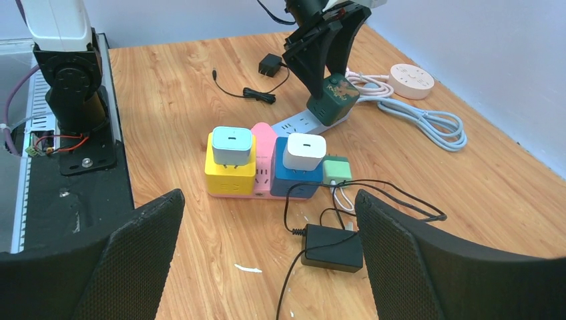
In Hebrew reading order, which of the yellow cube located at 230,179 or the charger plug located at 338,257 would be read last? -> The yellow cube.
Would a gripper moving from the yellow cube located at 230,179 to the charger plug need to go leftward in the frame? -> No.
